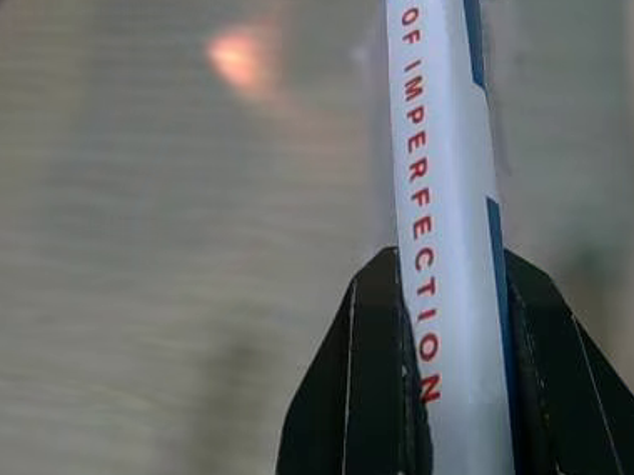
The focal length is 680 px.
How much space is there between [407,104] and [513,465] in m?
0.049

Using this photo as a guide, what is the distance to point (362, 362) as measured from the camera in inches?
2.98

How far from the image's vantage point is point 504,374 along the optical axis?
7.7 cm

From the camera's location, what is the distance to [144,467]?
859 millimetres

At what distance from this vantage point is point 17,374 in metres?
0.967

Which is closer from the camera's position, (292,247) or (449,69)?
(449,69)

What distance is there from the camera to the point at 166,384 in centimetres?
88.3

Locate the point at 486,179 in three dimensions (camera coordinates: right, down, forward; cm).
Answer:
(2.3, -0.8, 8.7)

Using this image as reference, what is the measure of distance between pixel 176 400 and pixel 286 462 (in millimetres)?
838

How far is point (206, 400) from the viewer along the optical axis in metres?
0.857

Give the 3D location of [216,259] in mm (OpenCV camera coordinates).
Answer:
(-132, 26, 915)

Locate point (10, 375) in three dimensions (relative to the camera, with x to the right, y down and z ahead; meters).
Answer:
(-0.410, 0.184, 0.970)

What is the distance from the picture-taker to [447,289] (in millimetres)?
80

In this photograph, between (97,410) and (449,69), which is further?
(97,410)

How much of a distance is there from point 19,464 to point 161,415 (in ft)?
0.656

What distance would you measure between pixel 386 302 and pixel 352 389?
14 millimetres

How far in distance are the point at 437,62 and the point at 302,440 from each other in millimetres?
54

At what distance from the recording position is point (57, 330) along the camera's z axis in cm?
97.1

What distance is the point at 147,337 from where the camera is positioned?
0.917 metres

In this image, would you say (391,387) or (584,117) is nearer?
(391,387)

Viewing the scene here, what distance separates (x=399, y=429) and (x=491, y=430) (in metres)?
0.012
